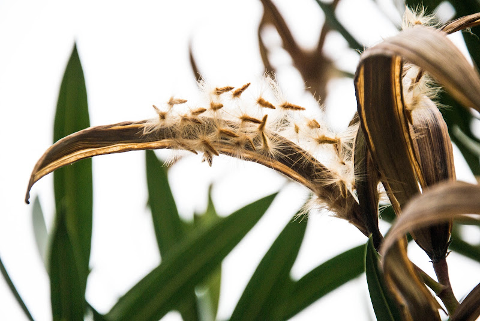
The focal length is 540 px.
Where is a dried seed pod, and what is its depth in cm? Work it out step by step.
Position in the image: (432, 171)
Edges: (429, 100), (436, 261)
Size in pixels = √((436 − 429)² + (261 − 100)²) = 161 px
Real size ≈ 4.4 cm
Depth = focal length × real size ÷ size in pixels = 540 × 4.4 ÷ 161 = 14.8 cm
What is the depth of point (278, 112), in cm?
16.2
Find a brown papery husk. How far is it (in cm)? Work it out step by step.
Position in the image: (179, 139)
Edges: (54, 143), (354, 199)
Size in pixels = √((354 − 54)² + (199 − 143)²) = 305 px
Real size ≈ 8.4 cm
Depth = focal length × real size ÷ size in pixels = 540 × 8.4 ÷ 305 = 14.9 cm
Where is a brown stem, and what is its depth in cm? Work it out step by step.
Position in the image: (446, 283)
Edges: (439, 259), (452, 314)
Size in pixels = √((452 − 439)² + (314 − 259)²) = 57 px
Real size ≈ 1.5 cm
Depth = focal length × real size ÷ size in pixels = 540 × 1.5 ÷ 57 = 14.2 cm
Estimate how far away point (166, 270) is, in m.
0.209
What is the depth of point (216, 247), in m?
0.214
